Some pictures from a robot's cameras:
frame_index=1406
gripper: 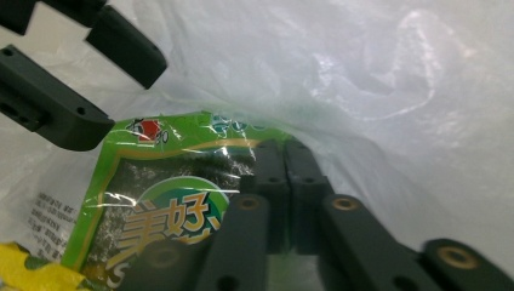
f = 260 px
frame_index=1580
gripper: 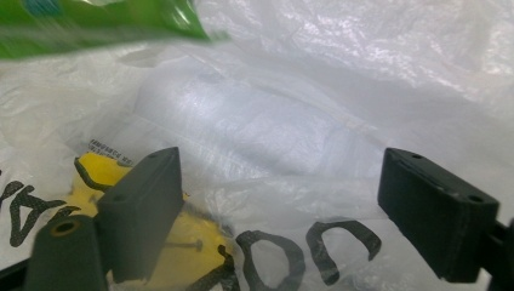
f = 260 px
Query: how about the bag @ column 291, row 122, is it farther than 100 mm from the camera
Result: Yes.
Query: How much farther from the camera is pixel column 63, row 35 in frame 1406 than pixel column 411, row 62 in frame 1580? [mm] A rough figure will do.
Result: 80 mm.
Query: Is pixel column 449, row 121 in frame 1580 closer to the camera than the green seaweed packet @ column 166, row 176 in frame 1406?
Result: No.
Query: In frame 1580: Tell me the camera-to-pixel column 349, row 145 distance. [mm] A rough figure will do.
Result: 147 mm.
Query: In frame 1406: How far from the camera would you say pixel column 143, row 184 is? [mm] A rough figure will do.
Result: 114 mm.
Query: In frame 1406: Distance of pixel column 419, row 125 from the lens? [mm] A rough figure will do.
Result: 136 mm.
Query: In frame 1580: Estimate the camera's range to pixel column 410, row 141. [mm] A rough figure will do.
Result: 143 mm.
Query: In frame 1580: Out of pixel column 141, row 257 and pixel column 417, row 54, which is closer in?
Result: Pixel column 141, row 257.
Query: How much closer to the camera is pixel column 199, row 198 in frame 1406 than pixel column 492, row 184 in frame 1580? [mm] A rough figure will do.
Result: 24 mm.
